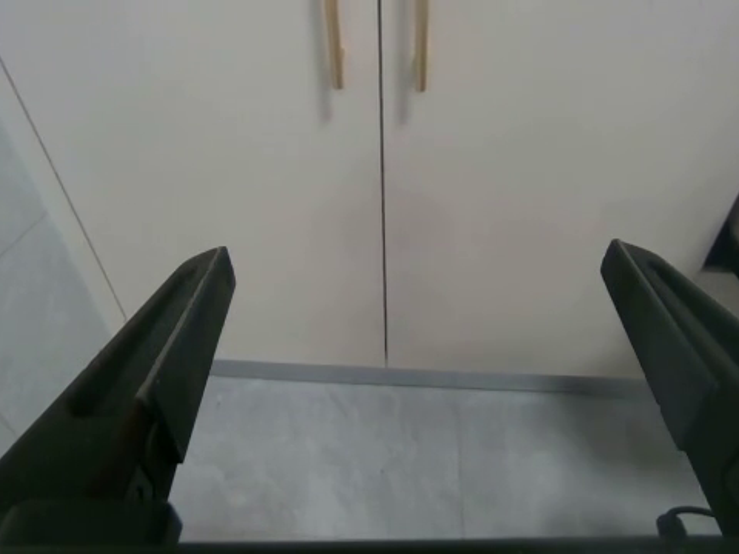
Does the camera see the spot at column 633, row 525 from a shorter distance than the cabinet doors at column 391, row 151? True or false? Answer: False
How far away from the viewer does the spot at column 291, row 154 sit? Measure in cm. Tell me briefly. Answer: About 56.1 cm from the camera.
I'd like the distance from the camera to the spot at column 445, row 36. Measure in cm. Tell me briefly. Answer: 46.6 cm, roughly.
